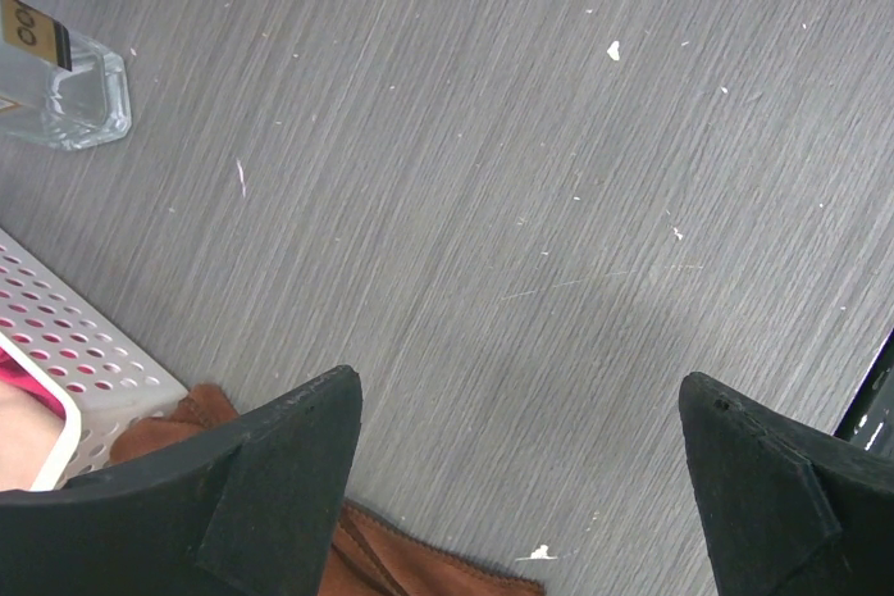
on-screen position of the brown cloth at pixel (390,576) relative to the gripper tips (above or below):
below
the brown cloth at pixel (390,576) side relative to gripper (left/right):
left
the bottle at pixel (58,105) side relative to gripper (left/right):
left
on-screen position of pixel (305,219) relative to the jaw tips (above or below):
above
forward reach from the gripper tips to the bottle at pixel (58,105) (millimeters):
225
